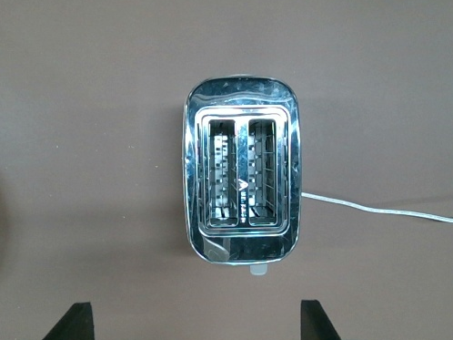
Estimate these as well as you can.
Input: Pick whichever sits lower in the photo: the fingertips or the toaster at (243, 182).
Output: the fingertips
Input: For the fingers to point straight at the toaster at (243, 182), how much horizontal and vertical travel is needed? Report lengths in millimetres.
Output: 44 millimeters to the right and 20 millimeters up
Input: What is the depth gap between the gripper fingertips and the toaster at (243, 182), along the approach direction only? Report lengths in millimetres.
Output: 305 millimeters
